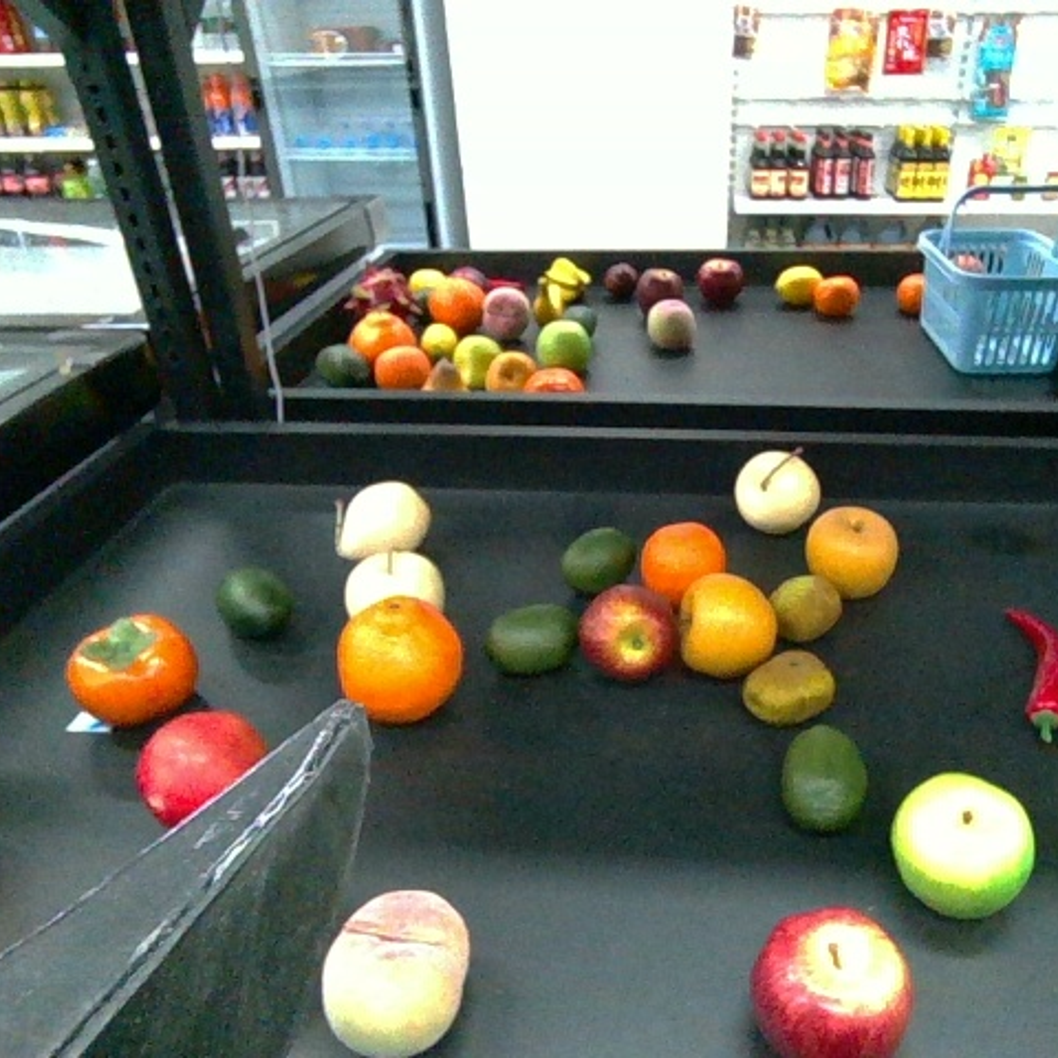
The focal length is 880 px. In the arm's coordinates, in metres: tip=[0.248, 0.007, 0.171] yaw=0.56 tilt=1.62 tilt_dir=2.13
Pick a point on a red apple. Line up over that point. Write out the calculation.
Red apple: at (832, 981)
Where the gripper would land: below the picture
Error right in the picture: about 0.074 m
Error up in the picture: about 0.206 m
Picture right, in the arm's axes = (cos(yaw), sin(yaw)) = (cos(0.56), sin(0.56)) = (0.847, 0.531)
Picture up, in the arm's axes = (-sin(yaw), cos(yaw)) = (-0.531, 0.847)
Move = error right * picture right + error up * picture up = 0.074 * (0.847, 0.531) + 0.206 * (-0.531, 0.847) = (-0.047, 0.214) m
Goal = tip + move = (0.248, 0.007) + (-0.047, 0.214) = (0.201, 0.221) m
Distance to move = sqrt((-0.047)^2 + 0.214^2) = 0.219 m
Lined up to begin with (within 0.02 m)? 0.219 >= 0.02, so no
